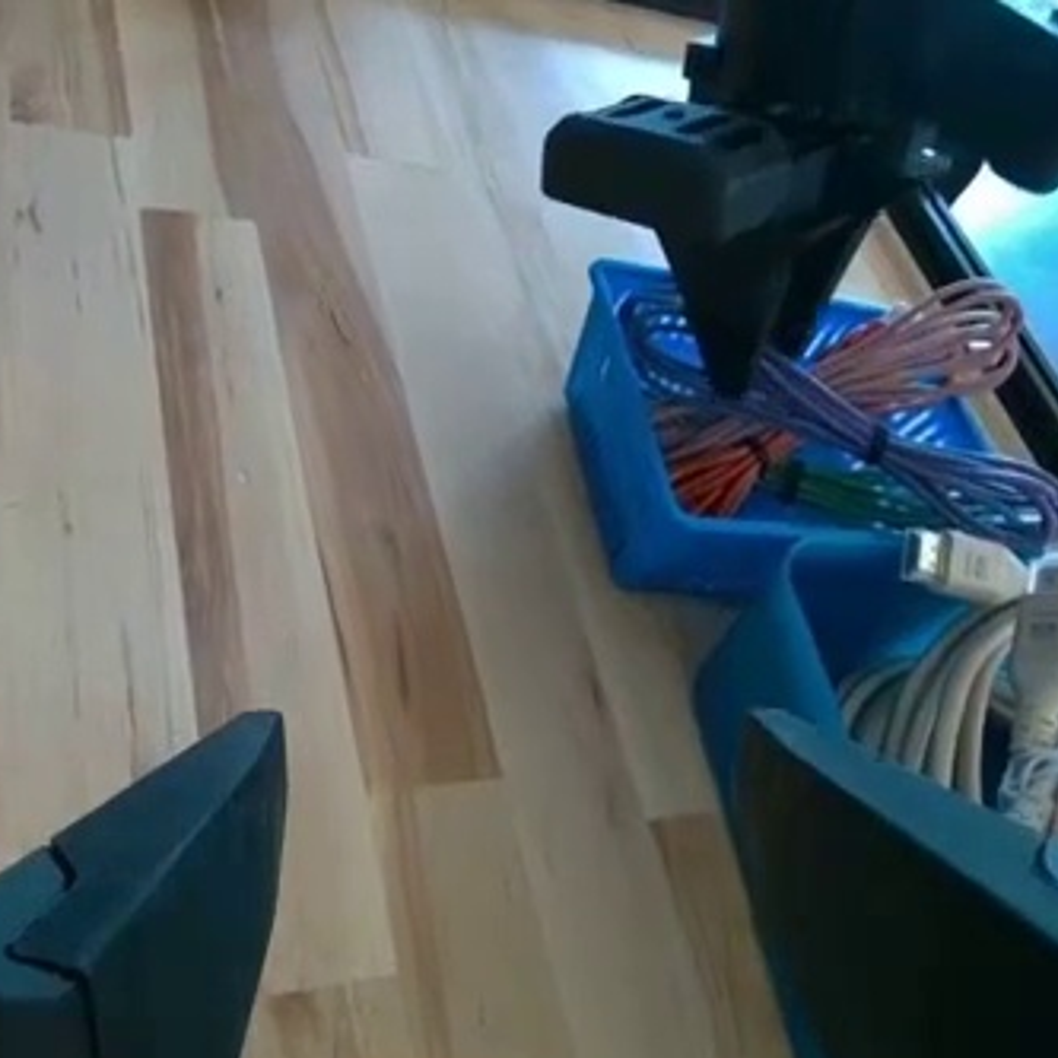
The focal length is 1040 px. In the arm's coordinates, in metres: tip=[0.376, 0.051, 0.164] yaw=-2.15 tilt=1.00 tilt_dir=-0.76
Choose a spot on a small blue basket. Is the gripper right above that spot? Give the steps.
Small blue basket: at (687, 554)
Going straight down, the gripper lands at: (277, 1048)
Offset right in the image ≈ 0.116 m
Offset up in the image ≈ 0.148 m
Image right, in the arm's axes = (cos(yaw), sin(yaw)) = (cos(-2.15), sin(-2.15)) = (-0.547, -0.837)
Image up, in the arm's axes = (-sin(yaw), cos(yaw)) = (0.837, -0.547)
Move = offset right × image right + offset up × image up = 0.116 × (-0.547, -0.837) + 0.148 × (0.837, -0.547) = (0.060, -0.178) m
Goal = tip + move = (0.376, 0.051) + (0.060, -0.178) = (0.436, -0.127) m
Distance to move = √(0.060² + (-0.178)²) = 0.188 m
Lined up (within 0.02 m)? 0.188 ≥ 0.02, so no
